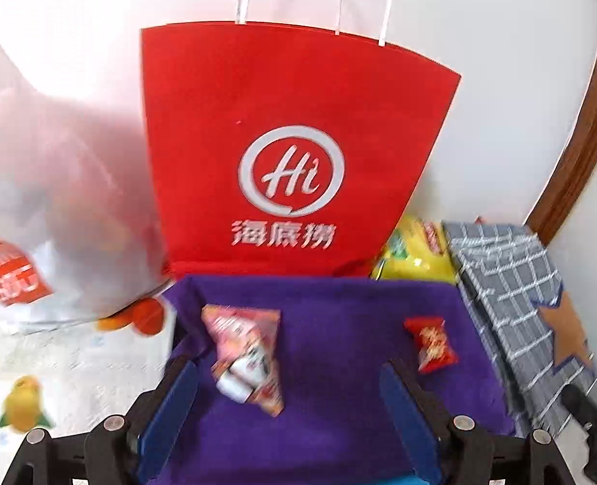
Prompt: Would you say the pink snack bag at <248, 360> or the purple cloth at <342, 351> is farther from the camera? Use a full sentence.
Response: Checking the pink snack bag at <248, 360> against the purple cloth at <342, 351>, the farther from the camera turns out to be the purple cloth.

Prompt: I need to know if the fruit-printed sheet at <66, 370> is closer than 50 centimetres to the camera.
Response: Yes

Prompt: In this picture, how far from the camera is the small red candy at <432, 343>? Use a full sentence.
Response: Along the camera's viewing axis, the small red candy at <432, 343> is 28.8 centimetres out.

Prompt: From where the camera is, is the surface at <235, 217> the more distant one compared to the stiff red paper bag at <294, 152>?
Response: Yes

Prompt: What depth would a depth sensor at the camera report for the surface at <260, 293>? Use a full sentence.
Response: In this image, the depth of the surface at <260, 293> is roughly 30.7 centimetres.

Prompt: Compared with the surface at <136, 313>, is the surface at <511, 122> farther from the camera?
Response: Yes

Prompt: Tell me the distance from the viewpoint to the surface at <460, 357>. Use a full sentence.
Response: Relative to the camera, the surface at <460, 357> sits at a depth of 28.8 centimetres.

